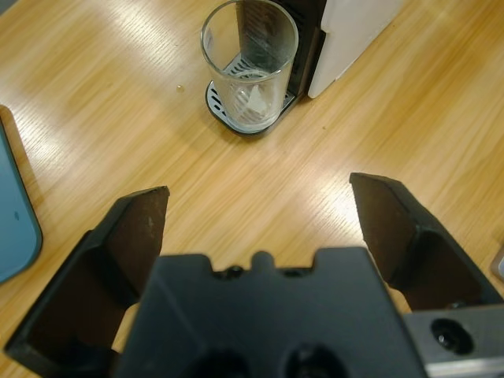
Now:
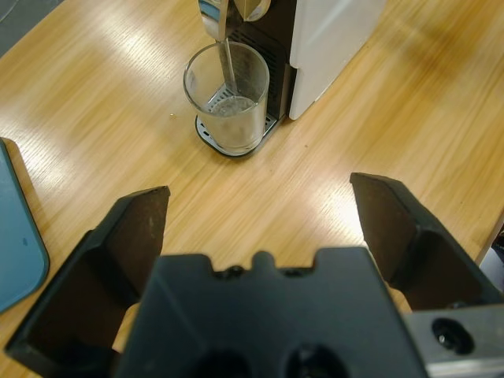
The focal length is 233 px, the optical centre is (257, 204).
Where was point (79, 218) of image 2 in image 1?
[75, 193]
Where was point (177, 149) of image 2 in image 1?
[184, 124]
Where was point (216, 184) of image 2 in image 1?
[225, 164]
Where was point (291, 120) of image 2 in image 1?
[309, 99]
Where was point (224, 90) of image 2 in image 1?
[239, 61]
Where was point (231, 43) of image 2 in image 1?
[254, 0]
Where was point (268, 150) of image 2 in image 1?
[282, 130]
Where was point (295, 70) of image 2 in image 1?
[324, 36]
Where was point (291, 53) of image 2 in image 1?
[325, 11]
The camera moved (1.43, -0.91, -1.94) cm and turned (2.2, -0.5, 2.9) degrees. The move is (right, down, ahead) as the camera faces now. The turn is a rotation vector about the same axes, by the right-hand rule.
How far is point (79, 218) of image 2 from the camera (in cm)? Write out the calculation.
In image 1: (75, 193)
Lens distortion: small
Corrected for the turn = (75, 193) rotated by (-2.2, 0.5, -2.9) degrees = (78, 211)
Disparity in y = 211 − 218 = -7 px, too small to triangulate
Depth ≈ 28.5 cm
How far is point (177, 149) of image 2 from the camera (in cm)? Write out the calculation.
In image 1: (184, 124)
Lens distortion: small
Corrected for the turn = (184, 124) rotated by (-2.2, 0.5, -2.9) degrees = (183, 138)
Disparity in y = 138 − 149 = -11 px
Pixels from centre = 138 − 204 = -66 px
Depth = (focal length × move down − pixels from centre × move ahead) / disparity = (233 × (-0.91) − (-66) × (-1.94)) / (-11) = (-212.03 − 128.04) / (-11) = -340.07 / (-11) = 30.9 cm
